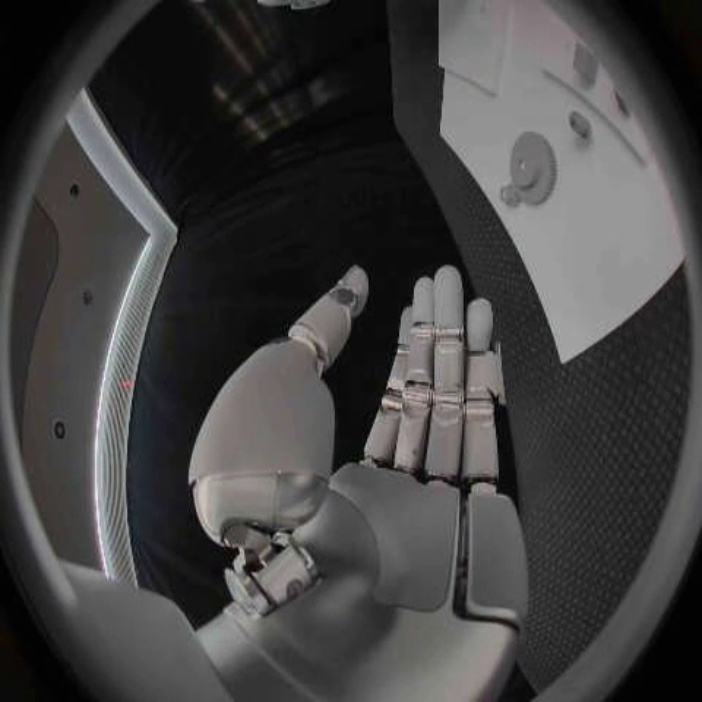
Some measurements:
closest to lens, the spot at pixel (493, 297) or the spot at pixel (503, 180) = spot at pixel (503, 180)
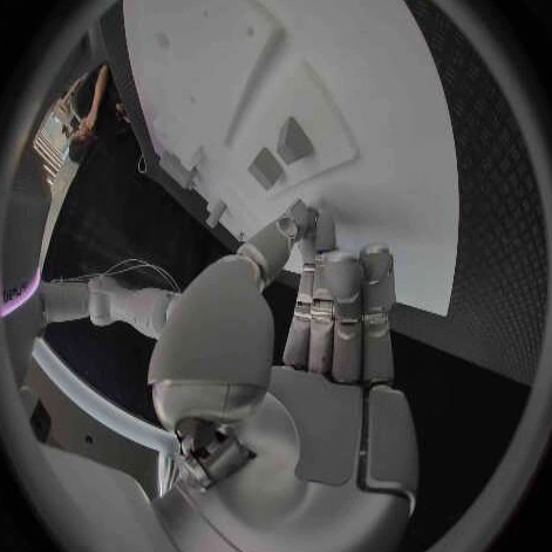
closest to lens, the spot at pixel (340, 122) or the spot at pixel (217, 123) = spot at pixel (340, 122)
